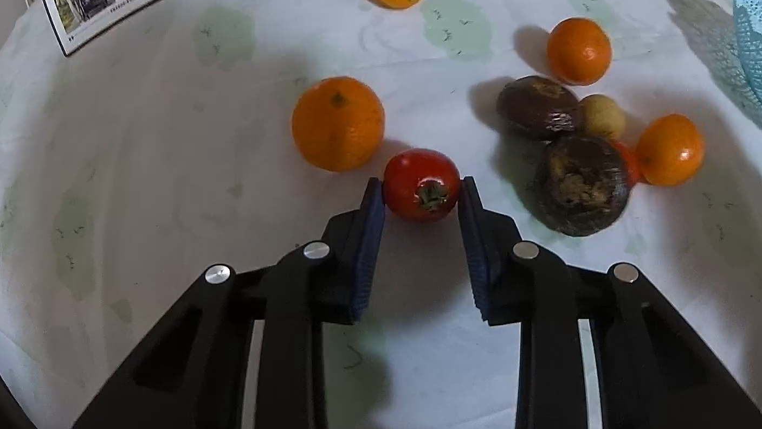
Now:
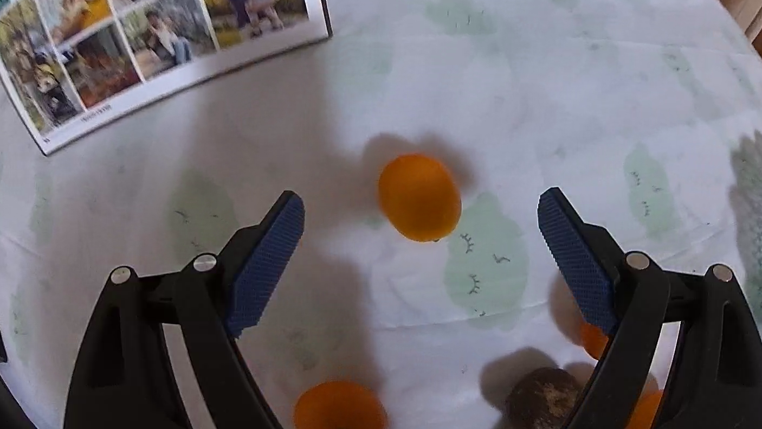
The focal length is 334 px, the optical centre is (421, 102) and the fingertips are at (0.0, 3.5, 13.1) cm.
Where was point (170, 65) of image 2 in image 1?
out of view
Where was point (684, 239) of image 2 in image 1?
[631, 31]
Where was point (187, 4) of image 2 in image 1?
out of view
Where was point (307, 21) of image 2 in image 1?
out of view
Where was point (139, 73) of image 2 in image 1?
out of view
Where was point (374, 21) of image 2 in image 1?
out of view
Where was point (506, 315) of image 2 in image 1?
[480, 55]
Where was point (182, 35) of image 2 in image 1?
out of view
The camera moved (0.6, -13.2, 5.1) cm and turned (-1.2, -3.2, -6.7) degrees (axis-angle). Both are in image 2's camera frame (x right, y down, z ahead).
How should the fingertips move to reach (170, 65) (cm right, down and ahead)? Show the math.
In image 1: out of view, so can't triangulate
Depth by eye ≈ 18.3 cm
Right of the camera ≈ -17.4 cm
Down from the camera ≈ -2.6 cm
Offset = (right, down, depth) - fingertips = (-17.4, -2.6, 18.3) - (0.0, 3.5, 13.1) = (-17.4, -6.1, 5.2) cm
If I closed now, would that point be between the fingertips? no
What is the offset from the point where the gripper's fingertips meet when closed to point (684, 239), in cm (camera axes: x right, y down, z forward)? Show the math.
In image 1: (631, 31)
Lens distortion: too large to triangulate
Depth by eye ≈ 15.8 cm
Right of the camera ≈ 17.7 cm
Down from the camera ≈ 9.3 cm
Offset = (right, down, depth) - fingertips = (17.7, 9.3, 15.8) - (0.0, 3.5, 13.1) = (17.7, 5.8, 2.7) cm
If I closed now, would that point be between the fingertips? no
